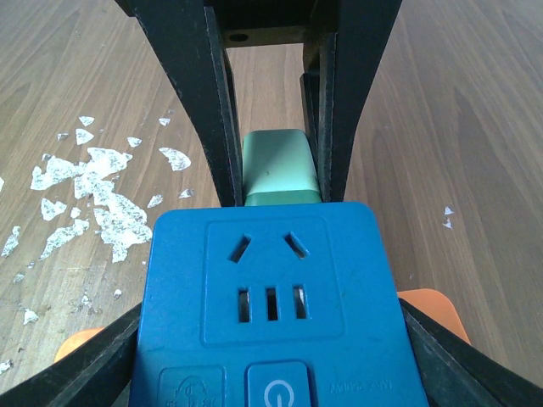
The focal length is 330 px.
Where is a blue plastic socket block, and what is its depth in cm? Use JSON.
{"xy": [270, 309], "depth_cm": 7.6}
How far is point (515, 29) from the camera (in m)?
0.319
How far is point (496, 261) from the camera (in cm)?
18.0
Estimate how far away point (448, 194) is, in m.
0.206
